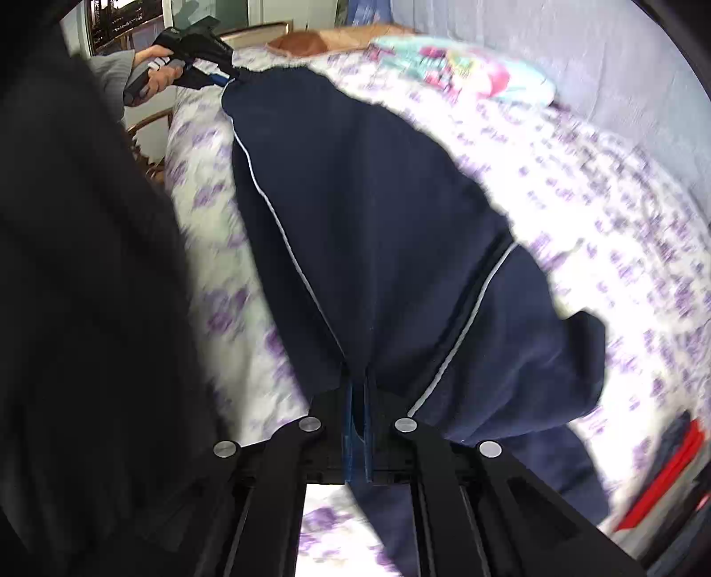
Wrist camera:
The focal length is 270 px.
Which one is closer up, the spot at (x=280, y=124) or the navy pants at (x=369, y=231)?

the navy pants at (x=369, y=231)

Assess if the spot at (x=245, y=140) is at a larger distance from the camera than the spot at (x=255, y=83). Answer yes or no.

no

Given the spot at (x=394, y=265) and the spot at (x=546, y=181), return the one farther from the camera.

the spot at (x=546, y=181)

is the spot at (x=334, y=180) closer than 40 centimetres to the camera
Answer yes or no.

yes

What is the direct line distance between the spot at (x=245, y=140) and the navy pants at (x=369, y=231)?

18.7 centimetres

